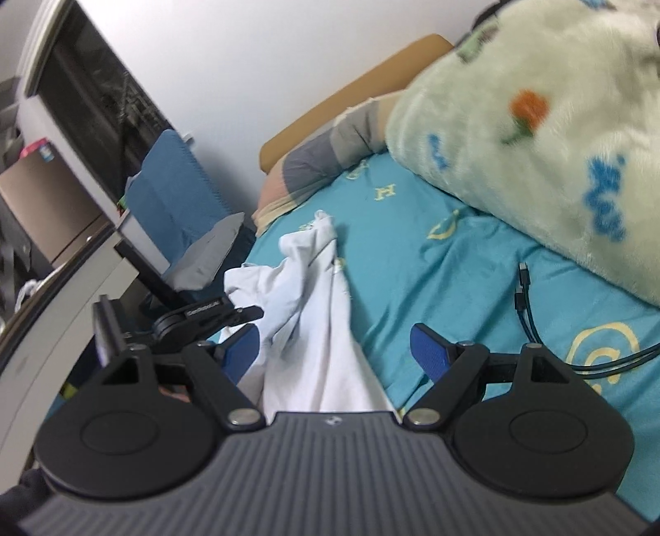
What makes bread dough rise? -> Yeast
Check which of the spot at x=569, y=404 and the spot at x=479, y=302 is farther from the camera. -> the spot at x=479, y=302
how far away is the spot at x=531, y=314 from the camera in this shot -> 21.1 centimetres
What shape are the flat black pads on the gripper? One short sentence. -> They are rounded, almost circular.
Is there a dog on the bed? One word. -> No
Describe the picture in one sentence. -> A black gripper with blue-padded fingers is in front of a bed with teal bedding, a crumpled white cloth, a fluffy pale blanket and a black cable, with a blue chair in the background.
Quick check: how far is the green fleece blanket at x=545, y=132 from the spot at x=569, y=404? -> 21.9 centimetres
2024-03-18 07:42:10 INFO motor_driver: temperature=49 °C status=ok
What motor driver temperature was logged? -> 49 °C
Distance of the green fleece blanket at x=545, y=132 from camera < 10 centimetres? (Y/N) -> N
